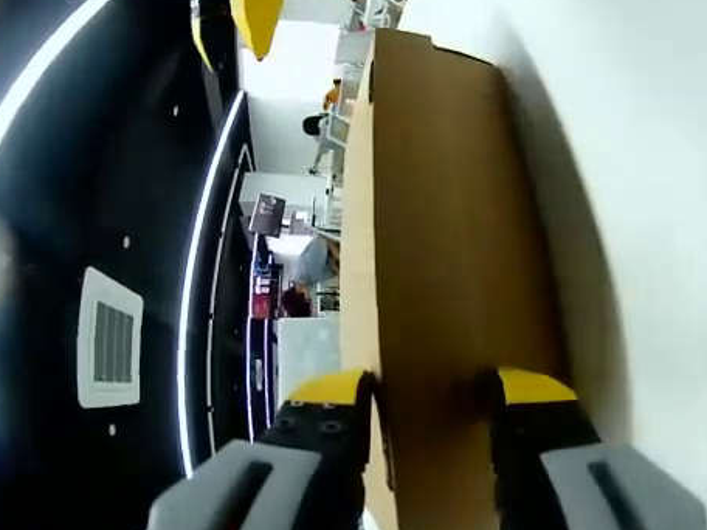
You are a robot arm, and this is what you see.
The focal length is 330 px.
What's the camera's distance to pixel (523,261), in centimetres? The camera is 14.1 cm from pixel (523,261).
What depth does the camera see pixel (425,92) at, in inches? Somewhere near 6.3 in.
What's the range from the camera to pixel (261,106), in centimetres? 566.4 cm, roughly.
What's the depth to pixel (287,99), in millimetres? About 5619 mm from the camera.
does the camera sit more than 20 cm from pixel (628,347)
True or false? False.
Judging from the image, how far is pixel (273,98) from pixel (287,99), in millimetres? It comes to 291 mm.
